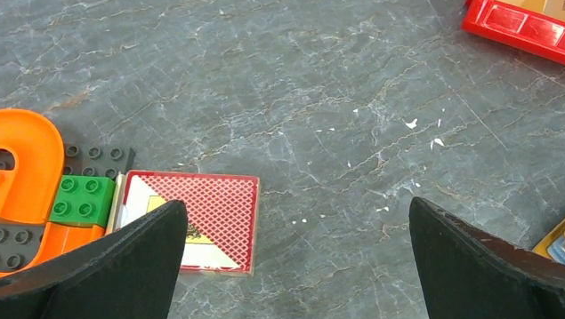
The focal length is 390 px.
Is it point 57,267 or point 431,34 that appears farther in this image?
point 431,34

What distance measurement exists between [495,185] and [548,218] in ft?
0.143

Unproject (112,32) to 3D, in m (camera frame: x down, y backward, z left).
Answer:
(-0.112, -0.346, 0.150)

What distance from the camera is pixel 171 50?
337 millimetres

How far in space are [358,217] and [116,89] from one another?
8.67 inches

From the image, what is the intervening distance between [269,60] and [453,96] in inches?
6.24

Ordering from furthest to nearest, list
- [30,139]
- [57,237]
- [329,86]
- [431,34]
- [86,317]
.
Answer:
1. [431,34]
2. [329,86]
3. [30,139]
4. [57,237]
5. [86,317]

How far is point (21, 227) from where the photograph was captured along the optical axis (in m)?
0.264

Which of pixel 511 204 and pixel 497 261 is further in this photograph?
pixel 511 204

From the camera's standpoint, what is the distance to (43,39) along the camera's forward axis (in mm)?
344

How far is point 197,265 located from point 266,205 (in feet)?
0.211

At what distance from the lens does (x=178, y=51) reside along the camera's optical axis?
336mm

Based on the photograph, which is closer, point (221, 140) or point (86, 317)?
point (86, 317)

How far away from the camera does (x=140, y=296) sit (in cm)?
10.7

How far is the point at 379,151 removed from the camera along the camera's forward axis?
0.295 metres

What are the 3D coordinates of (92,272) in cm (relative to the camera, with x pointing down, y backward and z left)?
(2.4, -8.5, 4.1)

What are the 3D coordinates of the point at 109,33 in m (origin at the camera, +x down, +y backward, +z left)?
(-0.111, -0.346, 0.152)

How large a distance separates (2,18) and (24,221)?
0.697 ft

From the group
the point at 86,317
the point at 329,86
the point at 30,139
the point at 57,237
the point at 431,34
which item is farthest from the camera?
the point at 431,34

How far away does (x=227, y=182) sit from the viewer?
0.266 m

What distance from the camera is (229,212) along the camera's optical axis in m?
0.257

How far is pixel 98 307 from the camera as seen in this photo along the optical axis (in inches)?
3.39

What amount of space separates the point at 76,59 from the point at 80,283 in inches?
12.14
